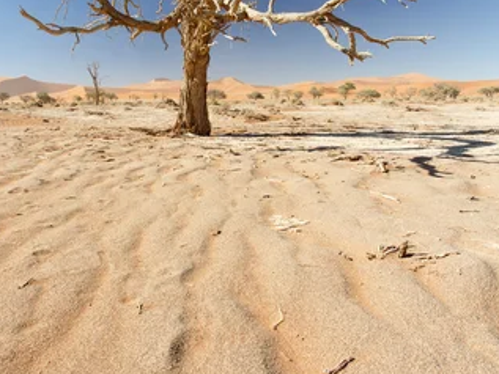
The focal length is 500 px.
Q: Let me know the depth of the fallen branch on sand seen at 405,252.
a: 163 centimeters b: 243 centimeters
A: b
